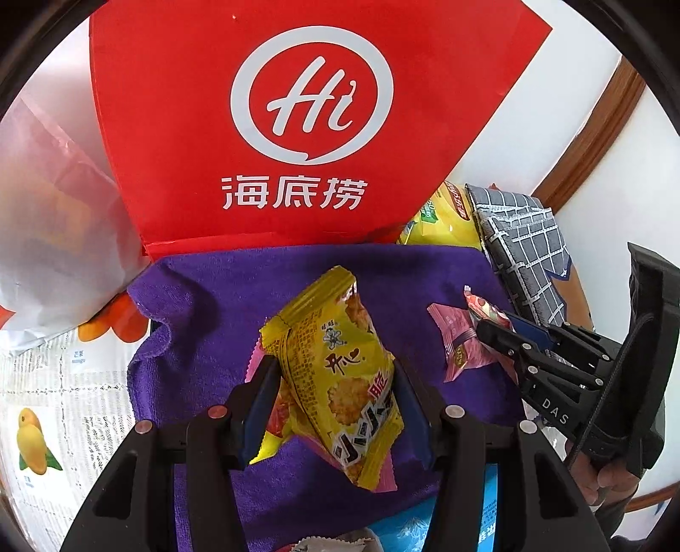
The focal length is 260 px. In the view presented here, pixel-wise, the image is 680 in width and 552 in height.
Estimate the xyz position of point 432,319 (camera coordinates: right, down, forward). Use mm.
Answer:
(95, 23, 242)

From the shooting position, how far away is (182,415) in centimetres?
13.4

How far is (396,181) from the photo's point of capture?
16.7 centimetres

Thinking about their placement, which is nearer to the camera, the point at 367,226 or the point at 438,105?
the point at 438,105

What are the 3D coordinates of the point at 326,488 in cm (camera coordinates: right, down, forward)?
(-0.6, 13.6, 14.7)

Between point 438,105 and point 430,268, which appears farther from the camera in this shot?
point 430,268

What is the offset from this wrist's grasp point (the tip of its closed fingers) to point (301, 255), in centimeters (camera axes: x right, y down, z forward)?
(-2.7, -6.6, 7.3)

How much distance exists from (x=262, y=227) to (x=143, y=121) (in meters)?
0.113

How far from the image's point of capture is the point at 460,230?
0.919 ft

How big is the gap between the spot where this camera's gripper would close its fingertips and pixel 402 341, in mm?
111

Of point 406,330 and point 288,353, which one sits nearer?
point 288,353

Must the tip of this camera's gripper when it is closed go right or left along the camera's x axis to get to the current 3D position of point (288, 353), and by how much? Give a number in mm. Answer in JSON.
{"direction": "left", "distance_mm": 19}

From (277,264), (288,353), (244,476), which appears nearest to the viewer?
(288,353)

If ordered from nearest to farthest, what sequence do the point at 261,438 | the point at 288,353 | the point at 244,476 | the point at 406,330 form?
the point at 261,438
the point at 288,353
the point at 244,476
the point at 406,330

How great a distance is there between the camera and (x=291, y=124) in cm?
11.3

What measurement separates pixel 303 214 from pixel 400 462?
198 millimetres

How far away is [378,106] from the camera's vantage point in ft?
0.368

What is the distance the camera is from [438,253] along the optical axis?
0.835 feet

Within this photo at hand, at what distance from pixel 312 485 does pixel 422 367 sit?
0.442 feet

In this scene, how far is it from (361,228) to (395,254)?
0.049 meters

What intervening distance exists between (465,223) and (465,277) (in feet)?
0.254

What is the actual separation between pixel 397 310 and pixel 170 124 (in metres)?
0.225

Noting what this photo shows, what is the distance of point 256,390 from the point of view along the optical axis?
3.36 inches

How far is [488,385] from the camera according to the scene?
22.0 centimetres

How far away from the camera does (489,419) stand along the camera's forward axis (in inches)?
8.06

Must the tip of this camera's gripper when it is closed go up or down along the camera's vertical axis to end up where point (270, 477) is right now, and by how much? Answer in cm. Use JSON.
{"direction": "down", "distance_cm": 8.9}

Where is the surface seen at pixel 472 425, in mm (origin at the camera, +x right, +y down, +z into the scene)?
(41, 38, 63)
